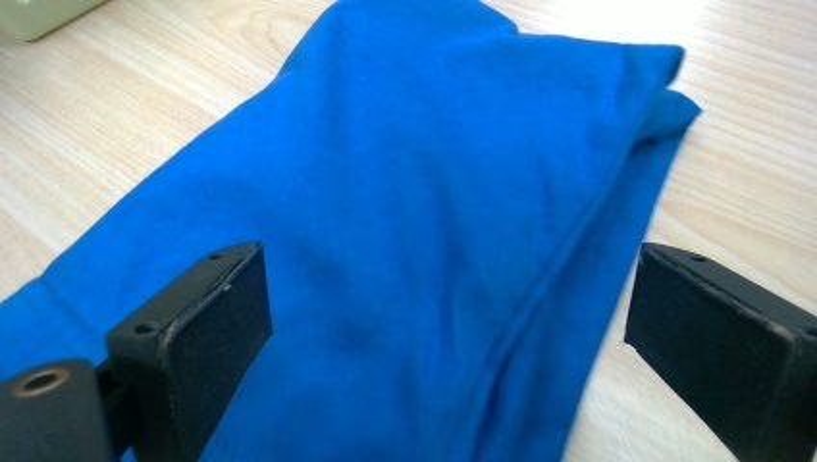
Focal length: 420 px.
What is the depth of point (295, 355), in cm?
11.7
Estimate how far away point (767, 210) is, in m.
0.157
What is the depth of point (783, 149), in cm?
17.4
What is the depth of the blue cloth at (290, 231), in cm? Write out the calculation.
Physical size: about 19.9 cm
Opposite edges: (87, 231), (644, 231)
Size in pixels = 644 - 87 = 557 px
Distance from the camera = focal length * physical size / size in pixels = 420 * 19.9 / 557 = 15.0 cm
